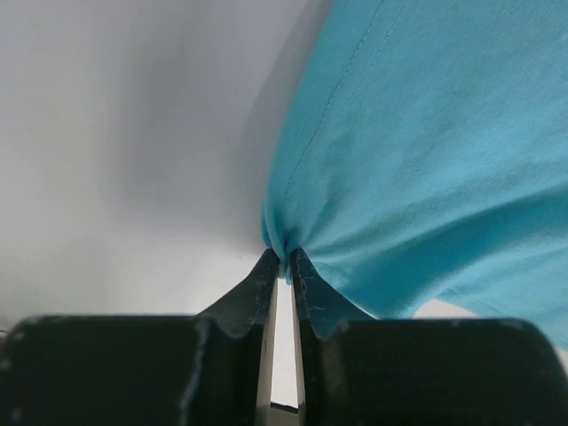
quick q: the spot at pixel x=424, y=139 under 0.07 meters from the cam? Answer yes or no. No.
quick q: the spot at pixel x=328, y=27 under 0.2 meters from the cam? Answer yes or no. Yes.
quick q: the spot at pixel x=498, y=43 under 0.06 meters from the cam? Answer yes or no. No.
quick q: the spot at pixel x=294, y=42 under 0.2 meters from the cam? Answer yes or no. Yes.
quick q: the spot at pixel x=335, y=248 under 0.3 meters from the cam? Answer yes or no. Yes.
quick q: the spot at pixel x=20, y=125 under 0.3 meters from the cam? Answer yes or no. Yes.
Along the viewing direction, how far away is the spot at pixel x=47, y=275? Measure in metres. About 0.168 meters.
